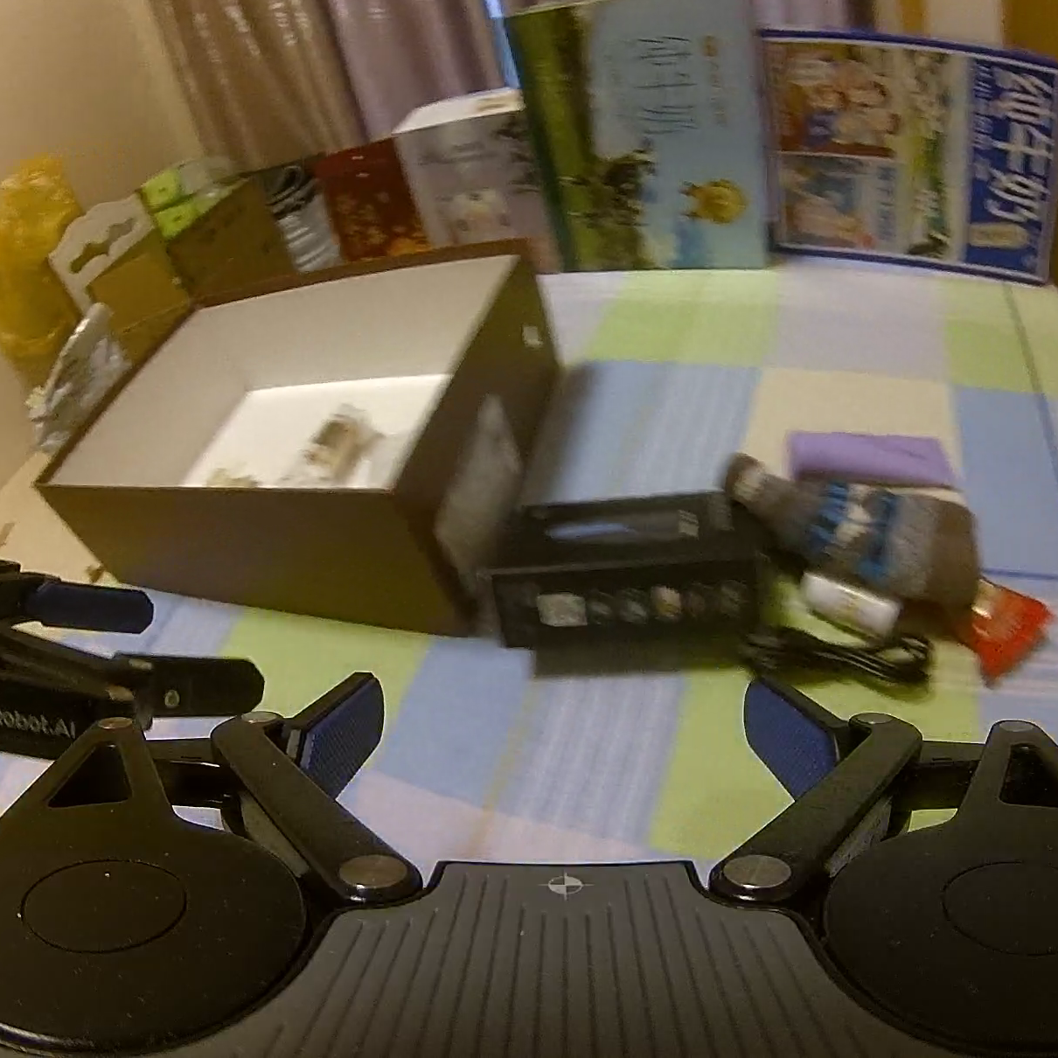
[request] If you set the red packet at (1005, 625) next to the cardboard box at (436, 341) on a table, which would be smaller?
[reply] the red packet
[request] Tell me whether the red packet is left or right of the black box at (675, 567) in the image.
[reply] right
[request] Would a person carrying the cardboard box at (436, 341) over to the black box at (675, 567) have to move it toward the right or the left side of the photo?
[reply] right
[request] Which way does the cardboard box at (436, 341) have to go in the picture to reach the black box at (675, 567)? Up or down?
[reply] down
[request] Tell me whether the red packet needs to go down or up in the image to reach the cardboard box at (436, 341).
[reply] up
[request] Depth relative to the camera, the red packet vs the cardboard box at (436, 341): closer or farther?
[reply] closer
